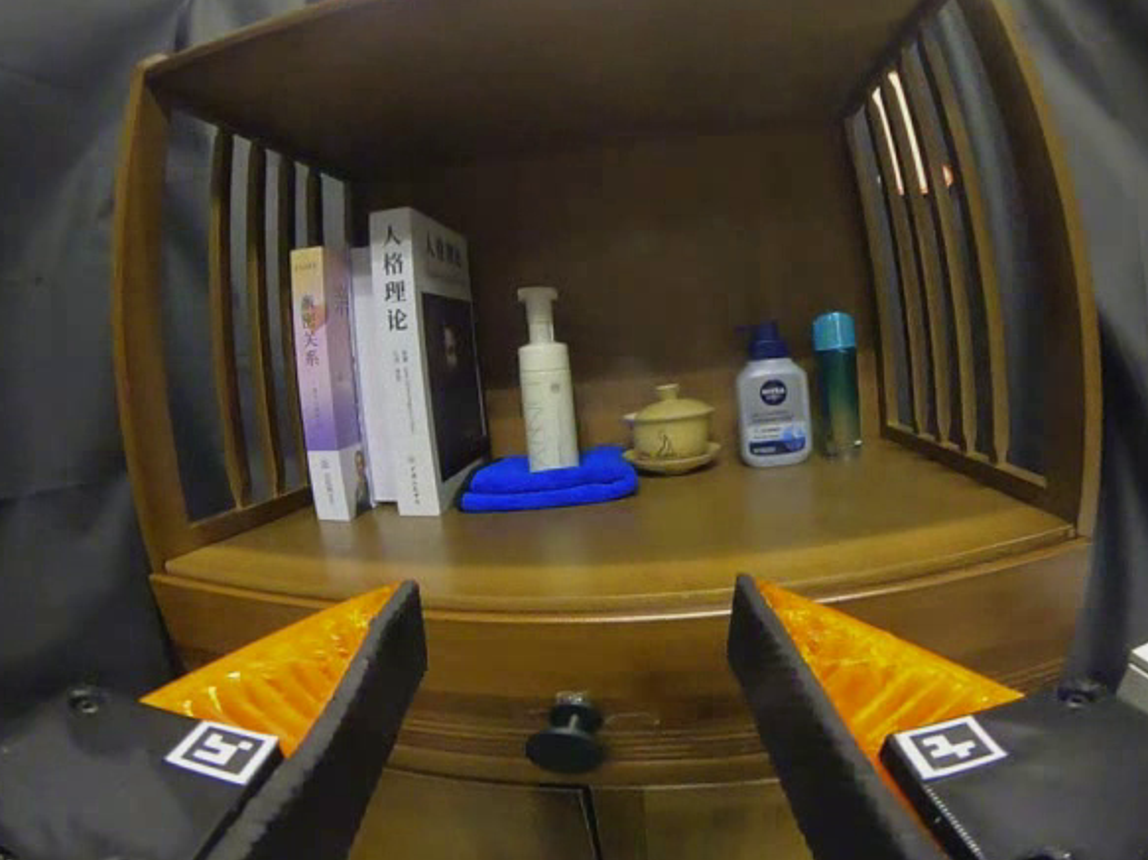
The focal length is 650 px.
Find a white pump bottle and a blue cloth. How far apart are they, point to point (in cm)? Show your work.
White pump bottle: at (540, 355), depth ≈ 54.6 cm
Blue cloth: at (505, 489), depth ≈ 47.7 cm
Offset across the image ≈ 11.7 cm
Depth offset = 54.6 - 47.7 = 6.9 cm
Straight-line distance = √(offset across the image² + depth offset²) = √(11.7² + 6.9²) = 13.6 cm
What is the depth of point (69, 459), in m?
0.731
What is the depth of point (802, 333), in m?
0.615
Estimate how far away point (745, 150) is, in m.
0.629
